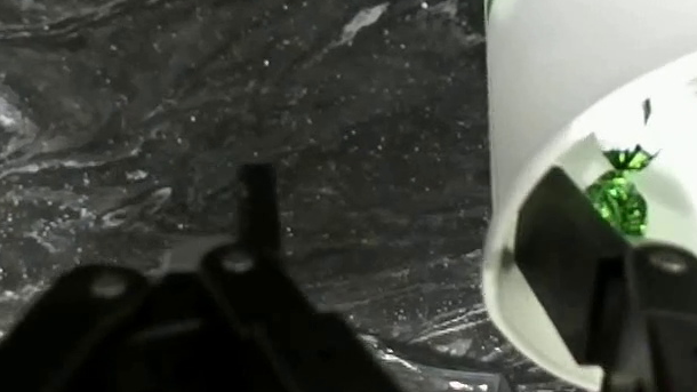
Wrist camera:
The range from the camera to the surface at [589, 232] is 14.6 centimeters.
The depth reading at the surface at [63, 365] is 9.9 centimeters.
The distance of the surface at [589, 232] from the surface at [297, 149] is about 15.1 centimeters.
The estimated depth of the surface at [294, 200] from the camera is 30.0 centimeters.
